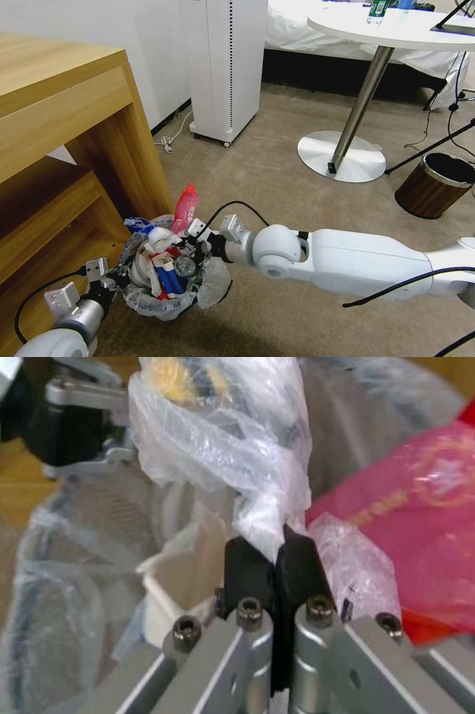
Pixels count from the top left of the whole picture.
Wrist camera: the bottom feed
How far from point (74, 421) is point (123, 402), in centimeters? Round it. 3
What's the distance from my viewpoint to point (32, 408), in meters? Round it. 0.19
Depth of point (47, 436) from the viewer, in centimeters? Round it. 19
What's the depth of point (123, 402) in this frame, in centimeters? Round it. 21
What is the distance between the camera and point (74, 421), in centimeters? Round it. 20
